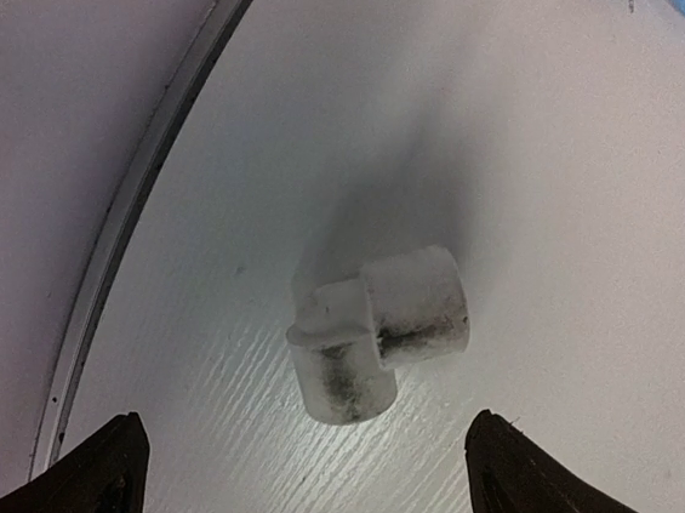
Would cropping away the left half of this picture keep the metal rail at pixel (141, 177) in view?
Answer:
no
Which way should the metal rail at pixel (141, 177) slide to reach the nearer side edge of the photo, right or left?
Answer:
left
